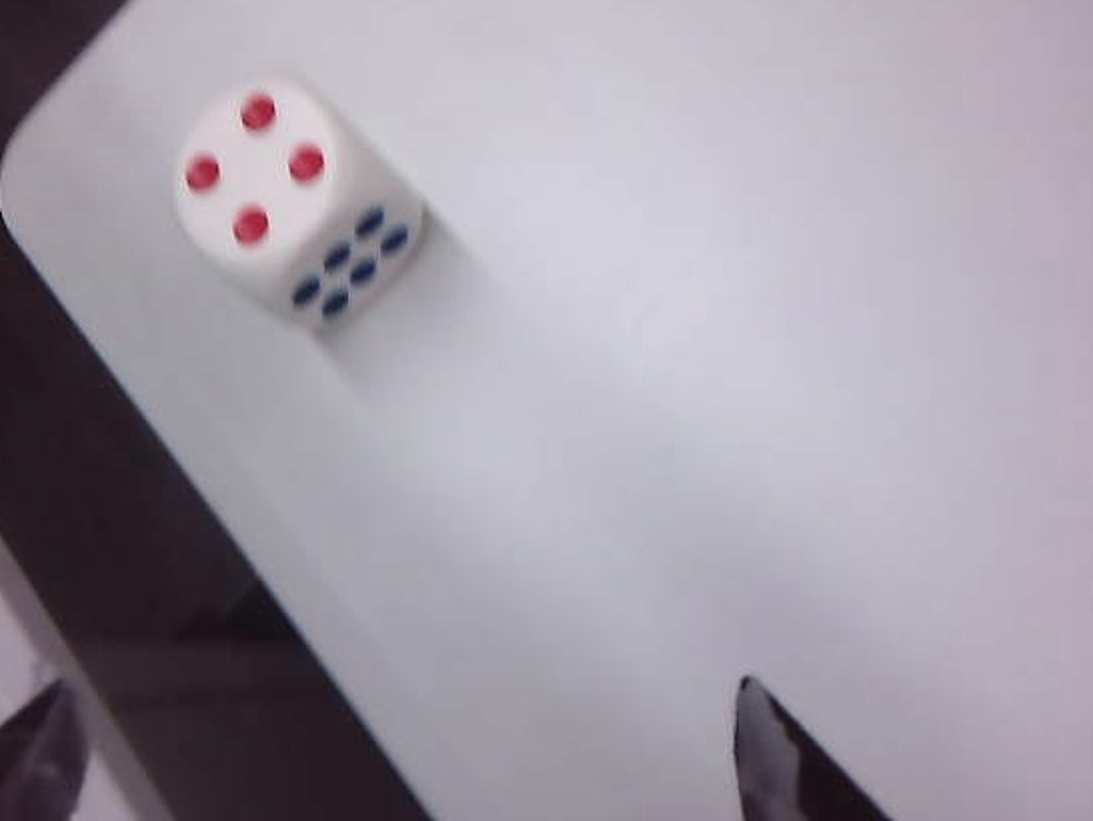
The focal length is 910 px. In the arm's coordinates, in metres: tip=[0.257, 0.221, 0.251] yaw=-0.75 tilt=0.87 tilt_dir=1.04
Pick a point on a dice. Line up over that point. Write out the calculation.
Dice: pixel (291, 197)
Spot straight below the gripper: (661, 634)
Offset right in the picture: about -0.134 m
Offset up in the picture: about 0.164 m
Picture right, in the arm's axes = (cos(yaw), sin(yaw)) = (cos(-0.75), sin(-0.75)) = (0.732, -0.682)
Picture up, in the arm's axes = (-sin(yaw), cos(yaw)) = (0.682, 0.732)
Move = offset right * picture right + offset up * picture up = -0.134 * (0.732, -0.682) + 0.164 * (0.682, 0.732) = (0.014, 0.211) m
Target = tip + move = (0.257, 0.221) + (0.014, 0.211) = (0.271, 0.432) m
Length of the move = sqrt(0.014^2 + 0.211^2) = 0.211 m
Lined up before the move (within 0.02 m)? 0.211 >= 0.02, so no
